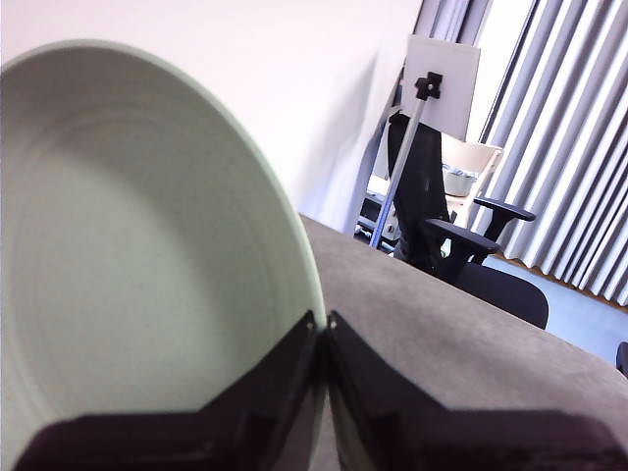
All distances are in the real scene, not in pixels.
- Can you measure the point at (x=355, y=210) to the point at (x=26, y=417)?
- 143 centimetres.
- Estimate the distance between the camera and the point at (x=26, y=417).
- 17 centimetres.
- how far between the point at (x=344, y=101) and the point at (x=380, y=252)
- 47 centimetres.
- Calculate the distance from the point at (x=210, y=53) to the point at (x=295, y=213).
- 66 centimetres.
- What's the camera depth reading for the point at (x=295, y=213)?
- 14 centimetres.
